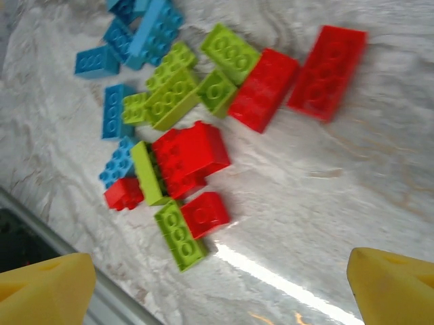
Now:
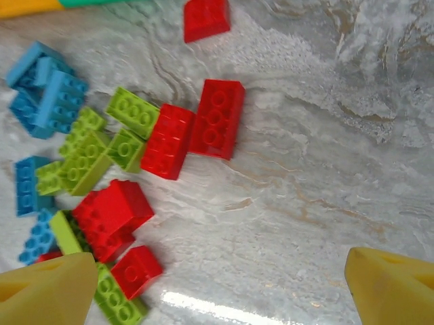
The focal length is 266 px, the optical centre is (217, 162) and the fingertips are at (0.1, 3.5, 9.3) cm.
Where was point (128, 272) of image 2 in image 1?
[198, 213]
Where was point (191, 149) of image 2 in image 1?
[288, 103]
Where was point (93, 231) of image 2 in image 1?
[170, 168]
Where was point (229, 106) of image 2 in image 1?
[345, 62]
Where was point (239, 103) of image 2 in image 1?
[357, 59]
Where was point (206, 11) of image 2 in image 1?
out of view
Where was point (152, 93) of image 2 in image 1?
[251, 35]
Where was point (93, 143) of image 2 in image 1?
[182, 80]
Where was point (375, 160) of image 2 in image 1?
out of view
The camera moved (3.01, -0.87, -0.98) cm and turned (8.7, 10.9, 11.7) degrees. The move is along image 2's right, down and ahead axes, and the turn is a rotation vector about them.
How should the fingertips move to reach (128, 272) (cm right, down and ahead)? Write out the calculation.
Match in image 1: (198, 213)
Lens distortion: small
Corrected for the turn = (198, 213) rotated by (-8.7, -10.9, -11.7) degrees = (160, 267)
Shift in x = 160 − 128 = 32 px
Pixels from centre = 160 − 217 = -57 px
Depth = (focal length × move right − pixels from centre × move ahead) ÷ shift = (266 × 3.01 − (-57) × (-0.98)) ÷ 32 = (800.66 − 55.86) ÷ 32 = 744.8 ÷ 32 = 23.3 cm
Right of the camera = (x − centre x) × depth ÷ focal length = (128 − 217) × 23.3 ÷ 266 = -7.8 cm
Down from the camera = (y − centre y) × depth ÷ focal length = (272 − 162) × 23.3 ÷ 266 = 9.6 cm
Offset = (right, down, depth) − fingertips = (-7.8, 9.6, 23.3) − (0.1, 3.5, 9.3) = (-7.9, 6.1, 14.0) cm
Between the fingers? no
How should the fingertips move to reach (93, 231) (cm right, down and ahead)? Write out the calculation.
Match in image 1: (170, 168)
Lens distortion: small
Corrected for the turn = (170, 168) rotated by (-8.7, -10.9, -11.7) degrees = (121, 226)
Shift in x = 121 − 93 = 28 px
Pixels from centre = 121 − 217 = -96 px
Depth = (focal length × move right − pixels from centre × move ahead) ÷ shift = (266 × 3.01 − (-96) × (-0.98)) ÷ 28 = (800.66 − 94.08) ÷ 28 = 706.58 ÷ 28 = 25.2 cm
Right of the camera ≈ -11.9 cm
Down from the camera ≈ 6.6 cm
Offset = (right, down, depth) − fingertips = (-11.9, 6.6, 25.2) − (0.1, 3.5, 9.3) = (-12.0, 3.1, 15.9) cm
Between the fingers? no
